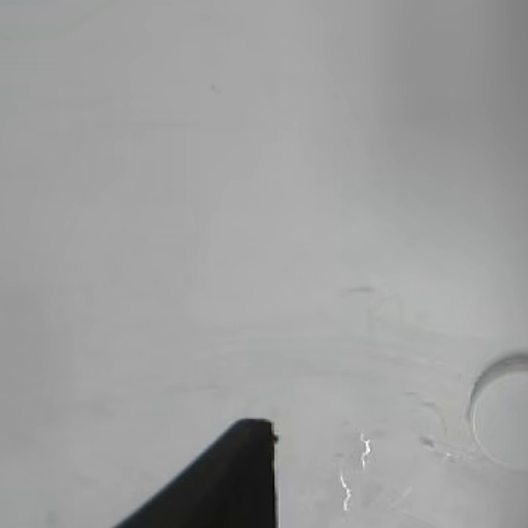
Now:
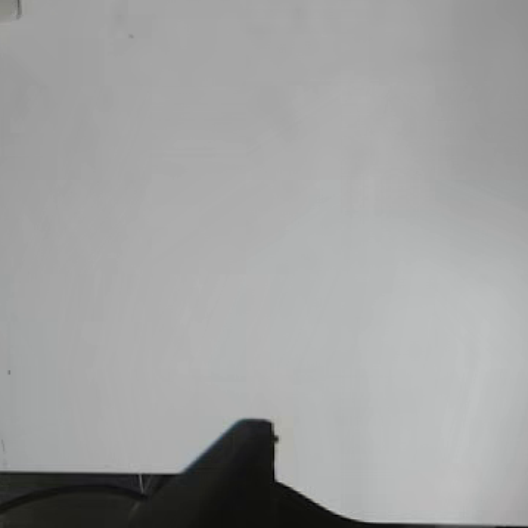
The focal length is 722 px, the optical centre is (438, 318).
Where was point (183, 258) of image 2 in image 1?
out of view
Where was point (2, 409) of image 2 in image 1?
out of view
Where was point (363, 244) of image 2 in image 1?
out of view
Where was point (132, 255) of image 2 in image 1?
out of view
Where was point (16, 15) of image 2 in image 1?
out of view
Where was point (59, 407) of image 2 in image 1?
out of view
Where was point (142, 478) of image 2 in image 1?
out of view
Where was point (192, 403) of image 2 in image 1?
out of view
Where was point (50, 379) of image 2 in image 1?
out of view
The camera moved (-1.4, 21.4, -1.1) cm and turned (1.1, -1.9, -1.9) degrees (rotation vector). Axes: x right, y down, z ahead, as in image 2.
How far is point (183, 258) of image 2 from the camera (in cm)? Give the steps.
In image 1: out of view, so can't triangulate
Depth ≈ 32.5 cm
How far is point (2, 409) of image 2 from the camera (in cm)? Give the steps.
In image 1: out of view, so can't triangulate
Depth ≈ 35.6 cm
